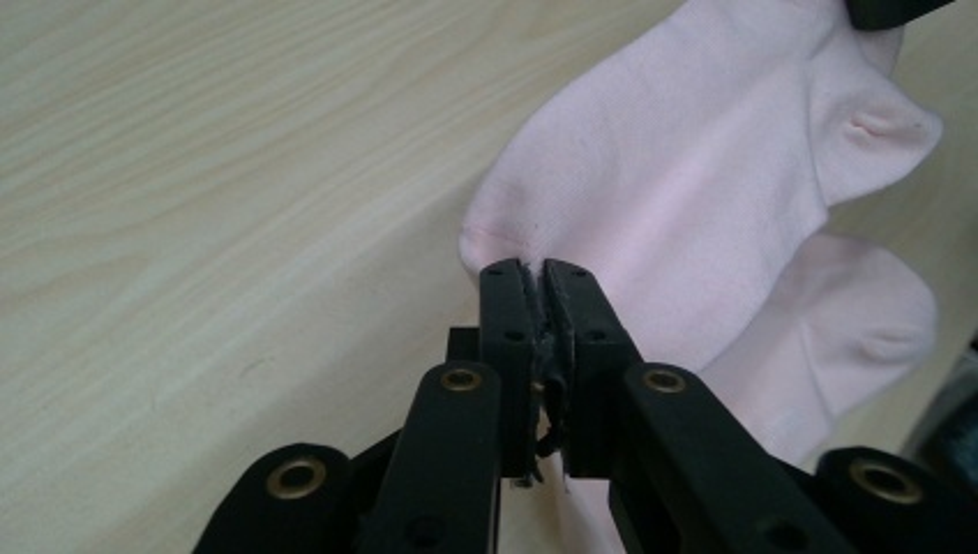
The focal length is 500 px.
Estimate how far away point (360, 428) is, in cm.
16.8
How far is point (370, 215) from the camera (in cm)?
20.1
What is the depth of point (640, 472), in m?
0.071
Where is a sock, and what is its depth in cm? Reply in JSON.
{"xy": [667, 178], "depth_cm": 12.1}
